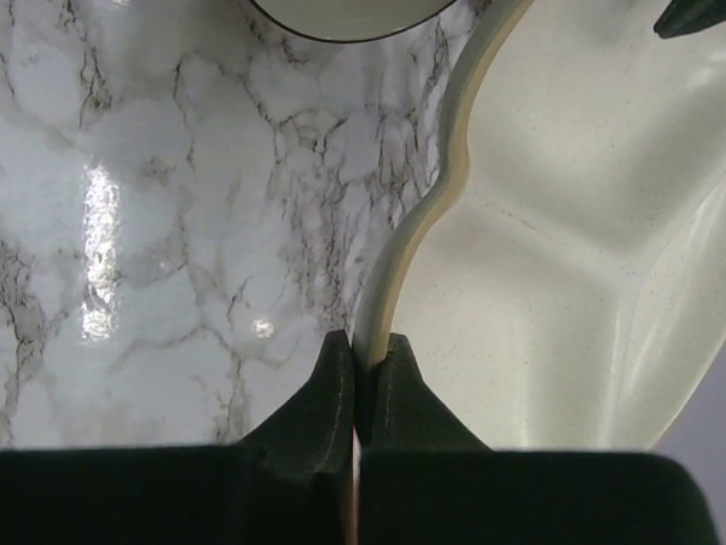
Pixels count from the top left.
- Depth reading at point (329, 123) (m)? A rough figure will do. Digits only.
= 0.33
- Let me know the depth of point (53, 229). (Unit: m) A rough figure will do. Digits only.
= 0.27
- Find which of point (651, 403) and point (191, 322) lies farther from the camera.
= point (191, 322)
- I need the depth offset of point (51, 120) relative to point (350, 10), please. (Unit: m) A rough figure will do. Digits only.
= 0.04
- Does the gap between the lens and point (113, 0) exceed 0.5 m? True or false?
= False
- Can you estimate how far point (53, 229) is from point (191, 322) (m)? A rough figure will do. Digits only.
= 0.09
